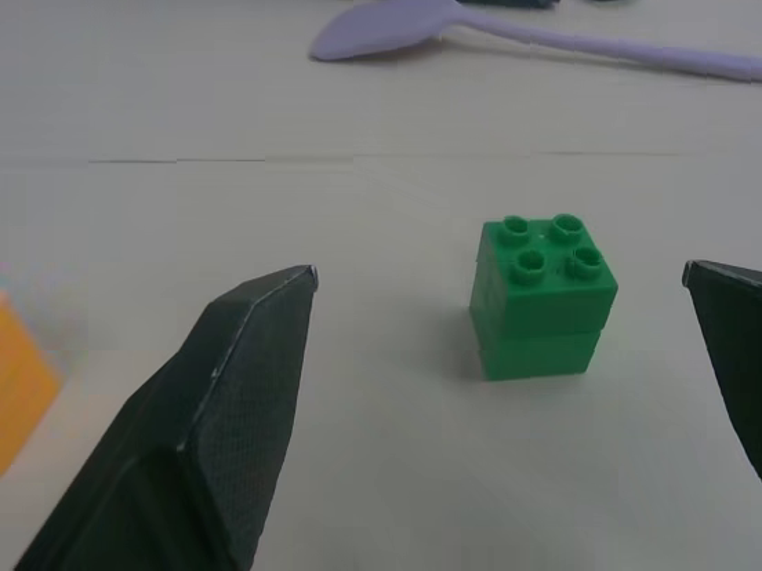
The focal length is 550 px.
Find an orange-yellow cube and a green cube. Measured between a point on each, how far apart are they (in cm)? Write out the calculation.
Orange-yellow cube: pixel (21, 381), depth ≈ 13.0 cm
Green cube: pixel (543, 298), depth ≈ 13.8 cm
Offset in the image plane ≈ 12.9 cm
Depth offset = 13.8 − 13.0 = 0.8 cm
Total distance = √(offset in the image plane² + depth offset²) = √(12.9² + 0.8²) = 12.9 cm
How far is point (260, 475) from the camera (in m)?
0.07
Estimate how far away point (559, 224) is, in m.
0.15
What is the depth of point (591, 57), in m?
0.35
